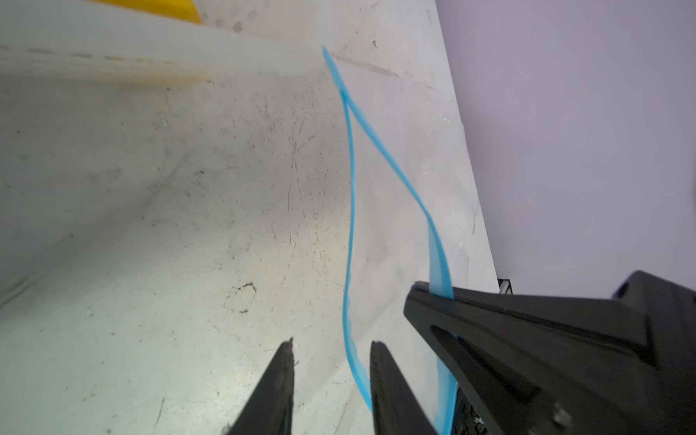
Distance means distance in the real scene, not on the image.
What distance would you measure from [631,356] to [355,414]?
23.7cm

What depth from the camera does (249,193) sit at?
206 mm

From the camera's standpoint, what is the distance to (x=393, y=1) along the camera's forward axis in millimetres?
414

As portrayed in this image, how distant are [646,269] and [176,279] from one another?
29.66 inches

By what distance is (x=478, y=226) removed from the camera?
1.891 feet

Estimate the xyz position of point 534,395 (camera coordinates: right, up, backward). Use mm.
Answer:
(76, -68, -113)

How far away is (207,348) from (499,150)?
645 mm

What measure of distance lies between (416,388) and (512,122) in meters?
0.527

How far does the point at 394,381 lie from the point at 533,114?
0.645m

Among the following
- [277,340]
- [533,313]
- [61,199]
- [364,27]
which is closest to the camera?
[533,313]

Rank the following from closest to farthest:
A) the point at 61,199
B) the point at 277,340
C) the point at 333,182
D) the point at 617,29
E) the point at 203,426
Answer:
the point at 61,199
the point at 203,426
the point at 277,340
the point at 333,182
the point at 617,29

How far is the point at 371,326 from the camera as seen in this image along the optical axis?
0.961ft

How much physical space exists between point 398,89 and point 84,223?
1.269 ft

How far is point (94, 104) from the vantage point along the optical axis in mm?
143

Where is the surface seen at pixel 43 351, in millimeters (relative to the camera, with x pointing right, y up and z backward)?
(-147, -60, -122)

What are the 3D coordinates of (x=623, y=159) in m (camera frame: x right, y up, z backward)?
(0.496, 0.098, -0.492)

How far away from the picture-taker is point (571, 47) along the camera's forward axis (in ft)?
1.606

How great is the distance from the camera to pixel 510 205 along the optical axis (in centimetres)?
61.8

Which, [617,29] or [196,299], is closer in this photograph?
[196,299]

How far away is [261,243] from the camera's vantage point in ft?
0.686

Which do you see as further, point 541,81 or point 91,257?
point 541,81

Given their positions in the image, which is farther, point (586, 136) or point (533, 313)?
point (586, 136)

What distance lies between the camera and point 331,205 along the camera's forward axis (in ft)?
0.883
